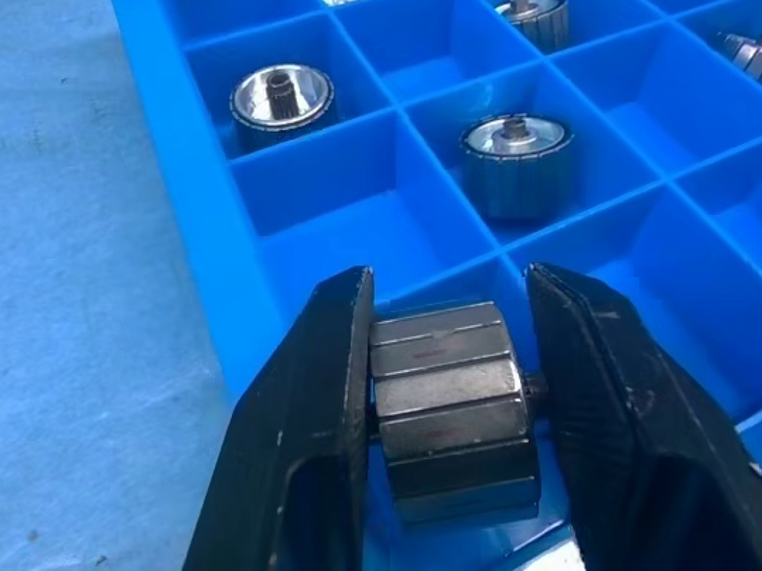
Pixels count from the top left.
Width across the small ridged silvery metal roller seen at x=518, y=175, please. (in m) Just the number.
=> 0.031
